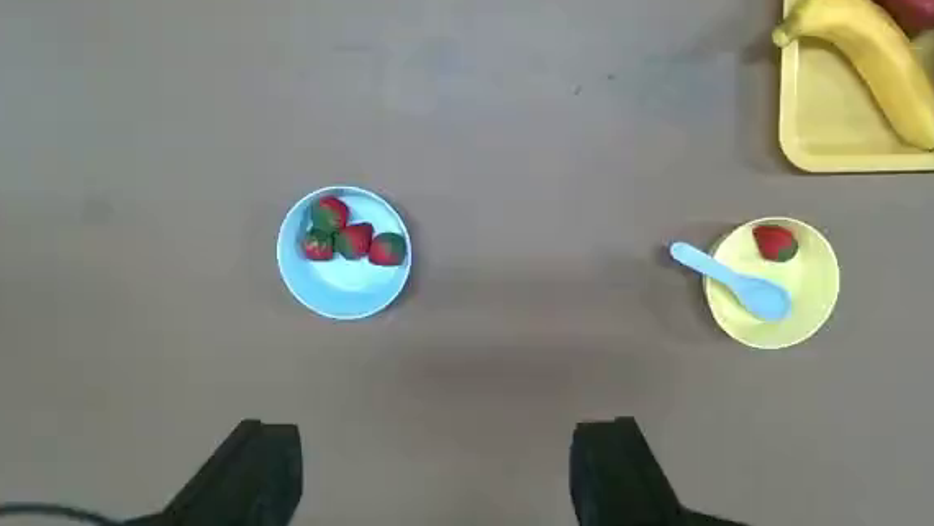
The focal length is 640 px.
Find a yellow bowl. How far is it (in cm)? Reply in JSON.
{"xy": [810, 276], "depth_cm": 57.6}
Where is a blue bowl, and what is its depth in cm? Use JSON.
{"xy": [340, 287], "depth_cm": 59.6}
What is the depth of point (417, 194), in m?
0.599
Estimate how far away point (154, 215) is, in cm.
60.4
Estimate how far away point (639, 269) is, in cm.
60.7
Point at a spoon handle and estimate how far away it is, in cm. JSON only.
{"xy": [682, 251], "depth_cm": 54.5}
